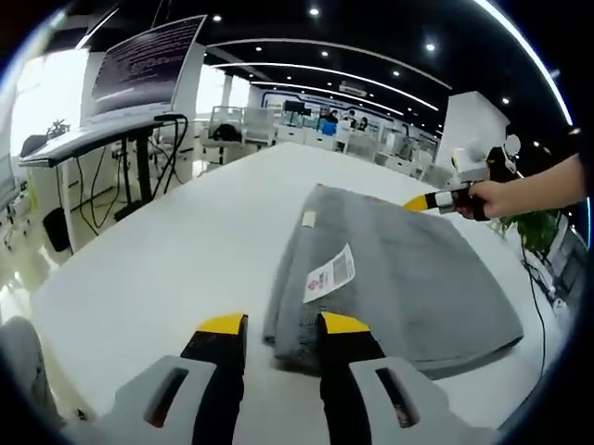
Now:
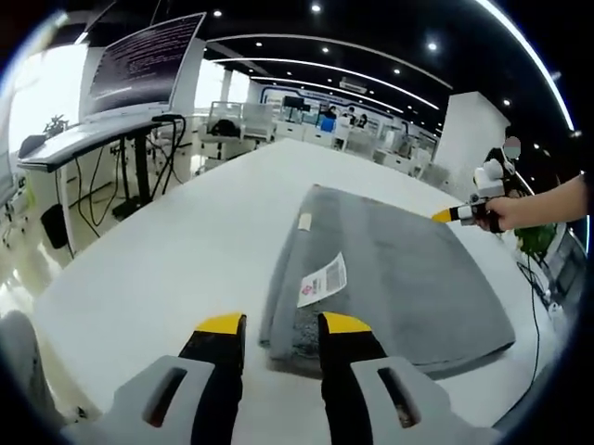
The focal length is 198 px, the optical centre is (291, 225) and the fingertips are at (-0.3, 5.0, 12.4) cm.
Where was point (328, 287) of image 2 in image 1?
[335, 280]
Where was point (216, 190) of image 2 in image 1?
[218, 191]
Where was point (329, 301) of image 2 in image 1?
[336, 296]
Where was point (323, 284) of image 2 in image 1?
[330, 277]
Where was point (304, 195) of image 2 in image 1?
[307, 195]
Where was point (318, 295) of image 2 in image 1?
[325, 289]
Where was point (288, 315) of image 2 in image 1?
[293, 312]
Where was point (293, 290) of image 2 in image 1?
[299, 286]
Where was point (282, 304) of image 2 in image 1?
[287, 300]
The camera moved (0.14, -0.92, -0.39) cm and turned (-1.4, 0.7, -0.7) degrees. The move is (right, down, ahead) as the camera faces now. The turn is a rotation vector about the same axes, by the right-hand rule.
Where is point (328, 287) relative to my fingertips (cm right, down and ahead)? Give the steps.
Same point in image 1: (335, 280)
Lens distortion: too large to triangulate
Depth by eye ≈ 14.5 cm
Right of the camera ≈ 2.8 cm
Down from the camera ≈ 4.8 cm
Offset = (right, down, depth) − fingertips = (2.8, 4.8, 14.5) − (-0.3, 5.0, 12.4) = (3.1, -0.2, 2.1) cm
Between the fingers? no
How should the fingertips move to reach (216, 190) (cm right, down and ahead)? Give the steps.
Same point in image 1: (218, 191)
Lens distortion: small
Without the rotation = (218, 191) rotated by (1.4, -0.7, 0.7) degrees = (215, 185)
Shift in y = 185 − 190 = -5 px, too small to triangulate
Depth by eye ≈ 31.1 cm
Right of the camera ≈ -12.5 cm
Down from the camera ≈ -5.9 cm
Offset = (right, down, depth) − fingertips = (-12.5, -5.9, 31.1) − (-0.3, 5.0, 12.4) = (-12.2, -10.9, 18.7) cm
Between the fingers? no
